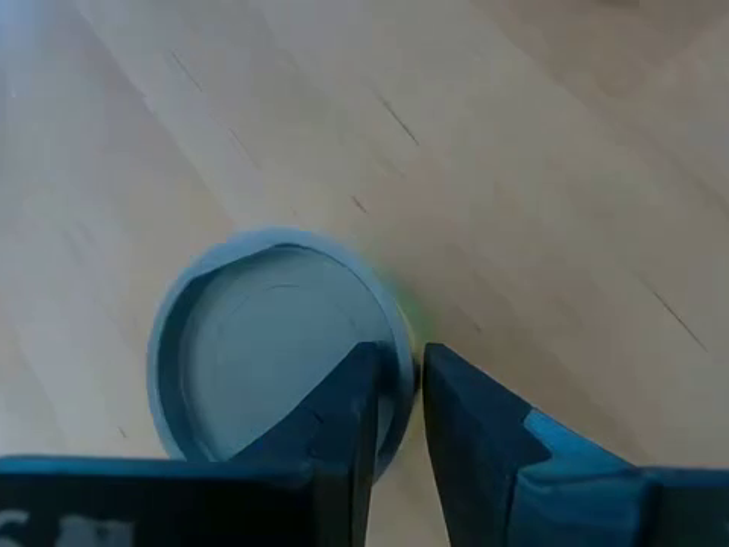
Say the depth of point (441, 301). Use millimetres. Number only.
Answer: 128
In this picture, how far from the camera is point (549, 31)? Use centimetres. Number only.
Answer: 12.6
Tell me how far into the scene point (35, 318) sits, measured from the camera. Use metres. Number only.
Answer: 0.165
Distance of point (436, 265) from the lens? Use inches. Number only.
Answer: 5.1
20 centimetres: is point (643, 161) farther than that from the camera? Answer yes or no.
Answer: no
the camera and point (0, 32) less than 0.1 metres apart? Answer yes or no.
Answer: no
